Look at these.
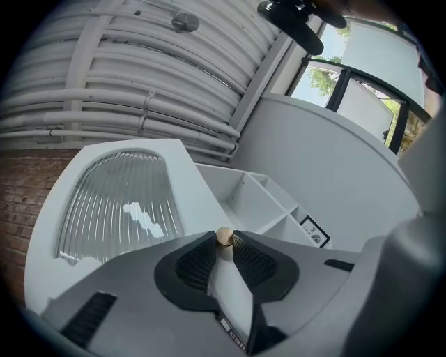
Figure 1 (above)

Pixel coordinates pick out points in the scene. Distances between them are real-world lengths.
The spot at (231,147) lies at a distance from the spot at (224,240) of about 119 centimeters.
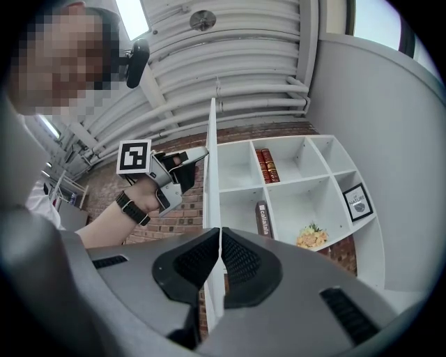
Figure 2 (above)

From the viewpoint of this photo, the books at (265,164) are 59 centimeters away.
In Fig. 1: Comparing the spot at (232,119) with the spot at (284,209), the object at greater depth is the spot at (232,119).
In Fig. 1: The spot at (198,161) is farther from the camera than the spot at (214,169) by 71 centimeters.
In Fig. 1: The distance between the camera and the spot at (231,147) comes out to 120 centimeters.
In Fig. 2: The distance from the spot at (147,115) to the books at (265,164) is 130 centimeters.
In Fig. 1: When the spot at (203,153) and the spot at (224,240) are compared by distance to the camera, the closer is the spot at (224,240).
